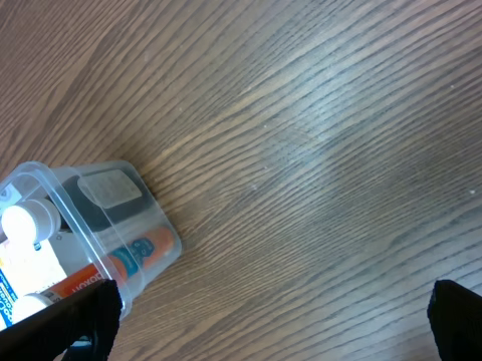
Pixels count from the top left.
Prompt: Along the direction of approach, how far does the white cap @ (30, 219) lie ahead of the tips?
Response: 4in

Prompt: how far is the white cap @ (30, 219) off the gripper centerline, left or right?
Response: Left: 6in

